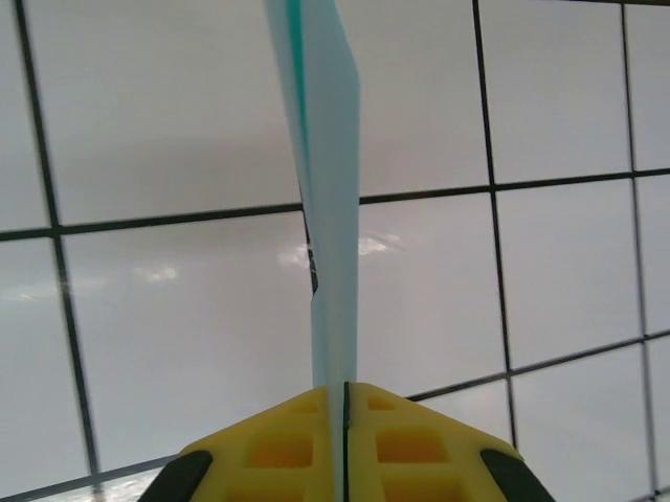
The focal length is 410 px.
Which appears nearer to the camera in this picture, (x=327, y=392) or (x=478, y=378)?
(x=327, y=392)

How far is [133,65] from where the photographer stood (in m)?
0.164

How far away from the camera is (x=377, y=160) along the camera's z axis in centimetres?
19.7

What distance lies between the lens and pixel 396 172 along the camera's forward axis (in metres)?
0.199

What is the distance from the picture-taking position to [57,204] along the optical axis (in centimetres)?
15.8

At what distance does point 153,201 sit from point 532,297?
0.197m

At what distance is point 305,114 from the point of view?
0.189 metres

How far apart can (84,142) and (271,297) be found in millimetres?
97

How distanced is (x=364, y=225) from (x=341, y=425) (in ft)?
0.435

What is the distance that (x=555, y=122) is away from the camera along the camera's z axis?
22.7cm

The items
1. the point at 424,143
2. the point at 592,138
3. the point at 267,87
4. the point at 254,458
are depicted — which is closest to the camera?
the point at 254,458

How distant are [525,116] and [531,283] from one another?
0.091 metres

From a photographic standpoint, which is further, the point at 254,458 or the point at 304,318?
the point at 304,318

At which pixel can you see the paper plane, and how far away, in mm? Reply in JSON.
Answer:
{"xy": [327, 156], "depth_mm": 192}

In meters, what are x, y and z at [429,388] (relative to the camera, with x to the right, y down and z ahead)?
(0.048, 0.067, 0.209)

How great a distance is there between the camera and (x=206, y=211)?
175mm

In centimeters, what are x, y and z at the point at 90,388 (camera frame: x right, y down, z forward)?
(-9.8, 5.3, 16.4)

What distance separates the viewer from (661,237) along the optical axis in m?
0.253
